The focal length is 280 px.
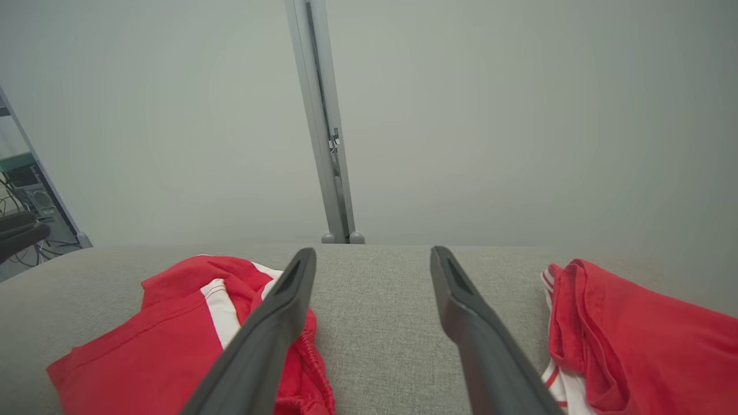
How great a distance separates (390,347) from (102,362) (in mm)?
237

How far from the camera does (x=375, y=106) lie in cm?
58.2

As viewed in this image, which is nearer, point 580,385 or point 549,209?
point 580,385

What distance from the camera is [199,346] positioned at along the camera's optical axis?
229mm

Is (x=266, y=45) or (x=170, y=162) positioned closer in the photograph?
(x=266, y=45)

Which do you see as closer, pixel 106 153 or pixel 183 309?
pixel 183 309

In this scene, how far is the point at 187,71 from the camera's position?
625 mm

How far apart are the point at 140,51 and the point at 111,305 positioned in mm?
612

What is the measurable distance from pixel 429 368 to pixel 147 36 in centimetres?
85.7

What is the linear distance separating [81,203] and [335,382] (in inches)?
44.51

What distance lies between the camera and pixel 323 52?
0.564 meters

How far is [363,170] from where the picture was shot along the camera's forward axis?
649 millimetres

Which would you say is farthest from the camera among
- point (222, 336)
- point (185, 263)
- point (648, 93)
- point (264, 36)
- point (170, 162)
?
point (170, 162)

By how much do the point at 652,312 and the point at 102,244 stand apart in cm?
134.1

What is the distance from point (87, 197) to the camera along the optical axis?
0.858m

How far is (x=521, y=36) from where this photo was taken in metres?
0.472

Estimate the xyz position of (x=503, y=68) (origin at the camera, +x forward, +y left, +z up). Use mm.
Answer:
(498, -239, 291)

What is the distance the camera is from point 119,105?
2.280 feet

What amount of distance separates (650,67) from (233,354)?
27.11 inches

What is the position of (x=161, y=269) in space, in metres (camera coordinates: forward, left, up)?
(0.421, 0.311, -0.058)

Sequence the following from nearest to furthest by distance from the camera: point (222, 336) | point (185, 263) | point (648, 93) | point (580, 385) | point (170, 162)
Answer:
point (580, 385) < point (222, 336) < point (185, 263) < point (648, 93) < point (170, 162)

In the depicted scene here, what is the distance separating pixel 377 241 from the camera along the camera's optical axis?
723 mm

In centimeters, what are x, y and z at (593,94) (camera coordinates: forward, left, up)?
(47.8, -39.0, 23.8)
